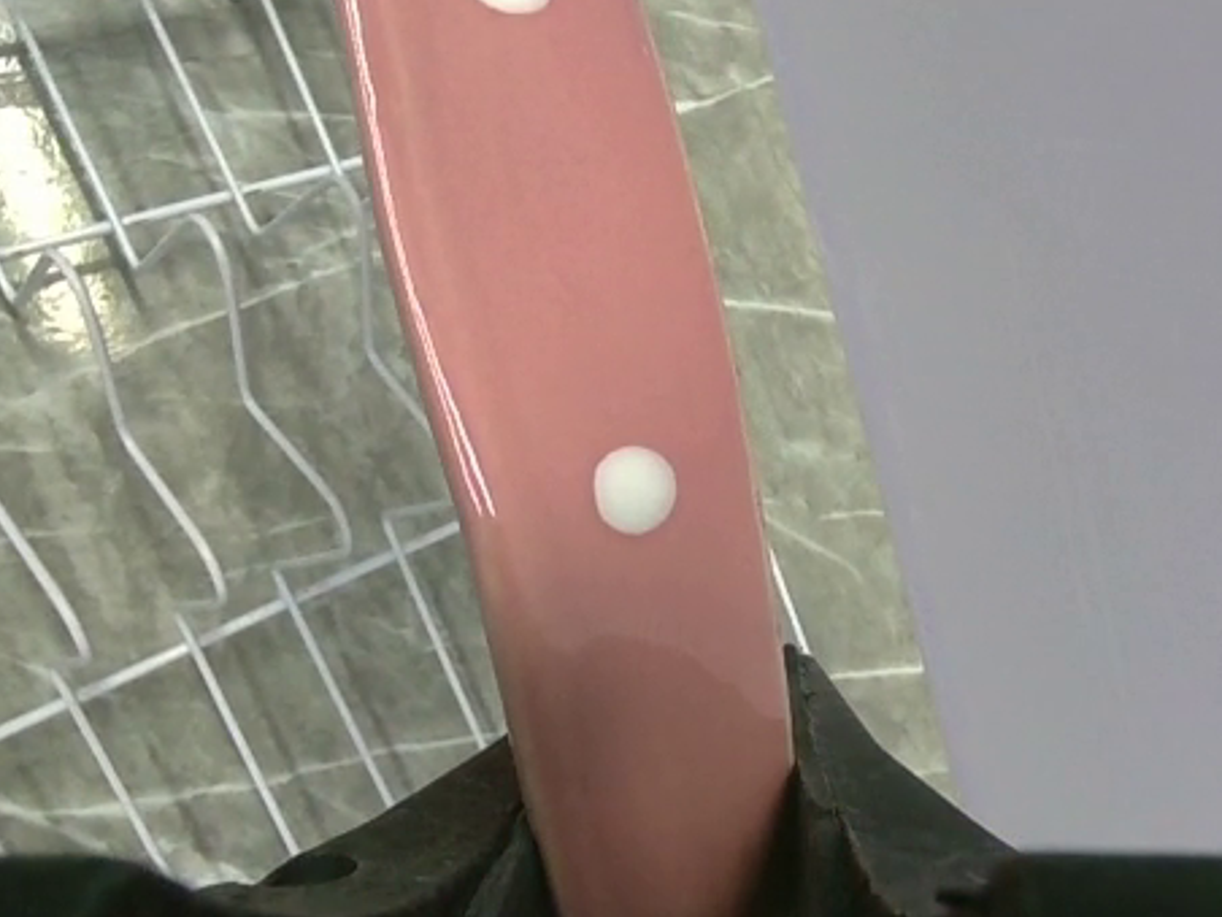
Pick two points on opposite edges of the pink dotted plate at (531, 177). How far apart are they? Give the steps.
Actual size ≈ 2.4 cm
Edge pixels: (449, 473), (738, 401)
Apparent size = sqrt((738 - 449)^2 + (473 - 401)^2) = 298 px
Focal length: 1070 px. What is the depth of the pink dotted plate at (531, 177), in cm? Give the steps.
Distance = focal length * actual size / apparent size = 1070 * 2.4 / 298 = 8.6 cm
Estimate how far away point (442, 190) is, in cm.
7.5
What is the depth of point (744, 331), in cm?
39.8
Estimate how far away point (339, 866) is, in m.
0.074
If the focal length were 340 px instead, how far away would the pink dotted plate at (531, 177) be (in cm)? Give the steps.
Distance = focal length * actual size / apparent size = 340 * 2.4 / 298 = 2.7 cm
